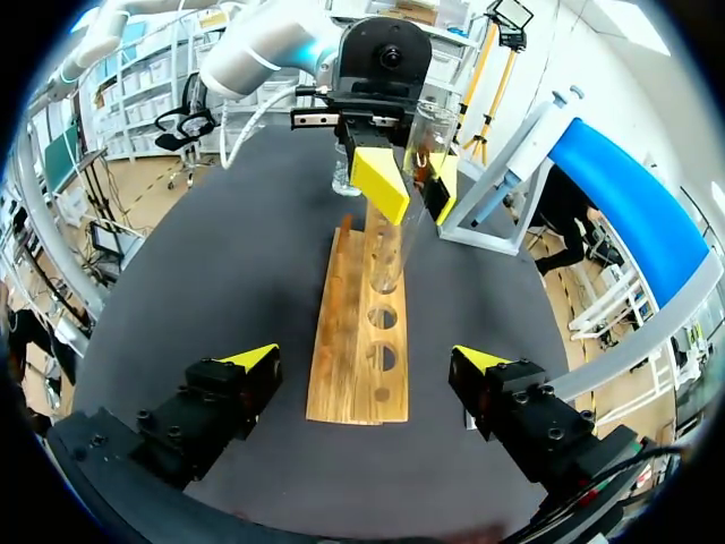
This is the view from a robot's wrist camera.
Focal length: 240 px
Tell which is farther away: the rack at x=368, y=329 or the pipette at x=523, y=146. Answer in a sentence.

Between the rack at x=368, y=329 and the pipette at x=523, y=146, the more distant from the lens is the pipette.

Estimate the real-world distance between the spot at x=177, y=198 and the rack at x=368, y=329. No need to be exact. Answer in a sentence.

The spot at x=177, y=198 and the rack at x=368, y=329 are 81 in apart.

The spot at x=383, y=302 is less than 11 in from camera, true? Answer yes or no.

yes

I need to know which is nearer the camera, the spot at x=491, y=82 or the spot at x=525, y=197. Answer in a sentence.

Looking at the spot at x=491, y=82 and the spot at x=525, y=197, what sits nearer the lens is the spot at x=491, y=82.

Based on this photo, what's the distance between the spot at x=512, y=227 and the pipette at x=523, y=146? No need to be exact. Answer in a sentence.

The real-world distance between the spot at x=512, y=227 and the pipette at x=523, y=146 is approximately 12 in.

